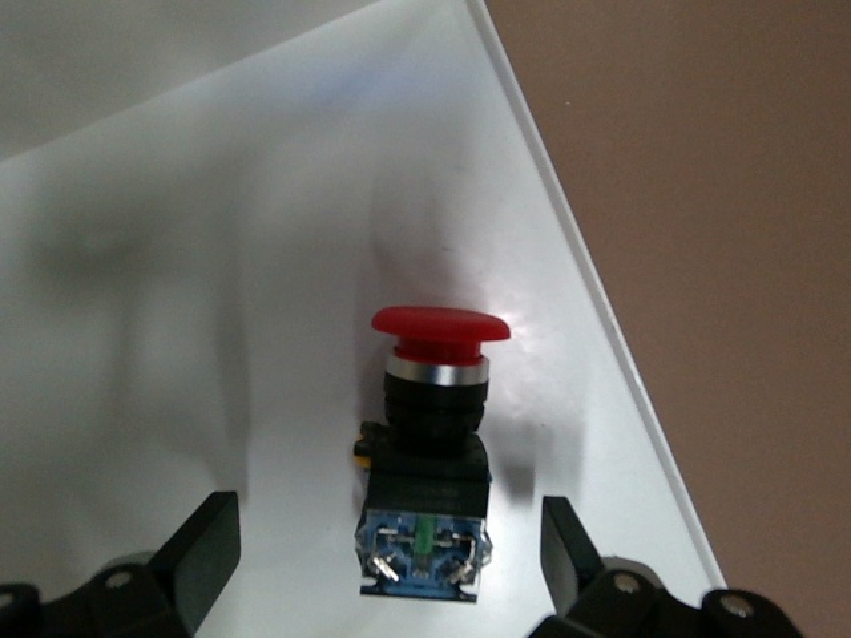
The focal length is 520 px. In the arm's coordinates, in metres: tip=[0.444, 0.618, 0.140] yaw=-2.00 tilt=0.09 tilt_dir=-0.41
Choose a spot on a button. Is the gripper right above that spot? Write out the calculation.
Button: pixel (428, 440)
Spot straight below the gripper: (394, 508)
Offset right in the image ≈ 0.011 m
Offset up in the image ≈ 0.027 m
Image right, in the arm's axes = (cos(yaw), sin(yaw)) = (cos(-2.00), sin(-2.00)) = (-0.416, -0.909)
Image up, in the arm's axes = (-sin(yaw), cos(yaw)) = (0.909, -0.416)
Move = offset right · image right + offset up · image up = 0.011 · (-0.416, -0.909) + 0.027 · (0.909, -0.416) = (0.020, -0.021) m
New position = tip + move = (0.444, 0.618) + (0.020, -0.021) = (0.464, 0.597) m
Length of the move = √(0.020² + (-0.021)²) = 0.029 m
Lined up (within 0.02 m)? 0.029 ≥ 0.02, so no
